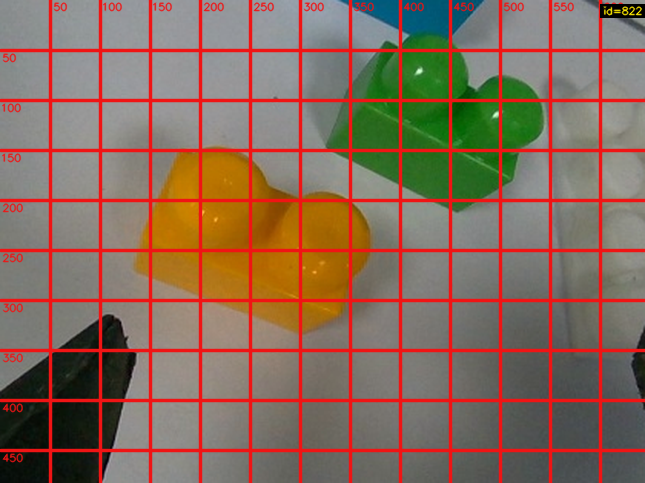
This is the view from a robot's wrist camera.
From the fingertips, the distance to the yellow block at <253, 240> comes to 0.079 m.
